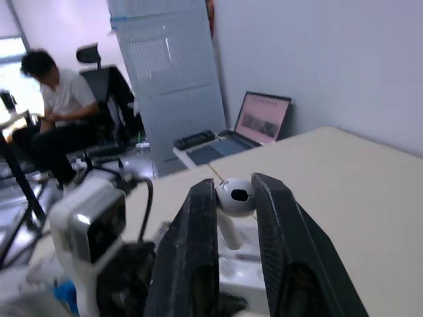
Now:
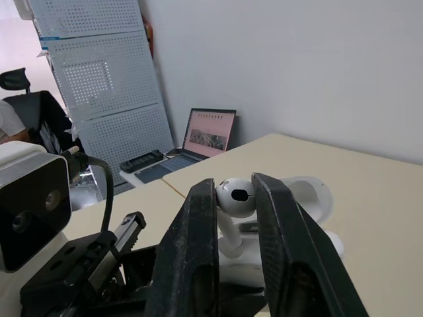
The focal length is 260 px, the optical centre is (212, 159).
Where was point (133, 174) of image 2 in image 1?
[185, 151]
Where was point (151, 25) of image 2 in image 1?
[213, 4]
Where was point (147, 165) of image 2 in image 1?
[198, 144]
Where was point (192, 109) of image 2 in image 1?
[247, 93]
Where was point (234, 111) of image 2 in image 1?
[289, 99]
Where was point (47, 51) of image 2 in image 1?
[116, 30]
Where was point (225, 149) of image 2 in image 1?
[275, 138]
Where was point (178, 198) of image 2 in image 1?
hidden
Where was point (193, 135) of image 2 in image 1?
[245, 118]
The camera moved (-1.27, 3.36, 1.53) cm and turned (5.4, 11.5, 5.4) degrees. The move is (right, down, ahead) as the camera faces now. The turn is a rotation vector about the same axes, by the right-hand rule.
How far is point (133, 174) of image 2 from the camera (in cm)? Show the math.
Match in image 1: (185, 151)
Lens distortion: small
Without the rotation = (185, 151) rotated by (-5.4, -11.5, -5.4) degrees = (131, 181)
Disparity in y = 181 - 174 = 7 px, too small to triangulate
Depth by eye ≈ 104.9 cm
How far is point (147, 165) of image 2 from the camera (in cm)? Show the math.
Match in image 1: (198, 144)
Lens distortion: small
Without the rotation = (198, 144) rotated by (-5.4, -11.5, -5.4) degrees = (144, 172)
Disparity in y = 172 - 165 = 7 px, too small to triangulate
Depth by eye ≈ 109.4 cm
